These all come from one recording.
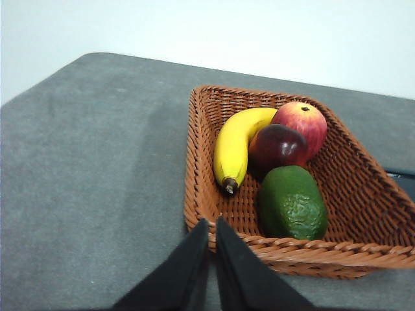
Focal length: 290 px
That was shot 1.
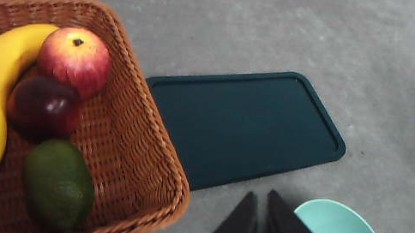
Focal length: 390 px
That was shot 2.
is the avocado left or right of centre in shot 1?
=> right
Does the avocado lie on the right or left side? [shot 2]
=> left
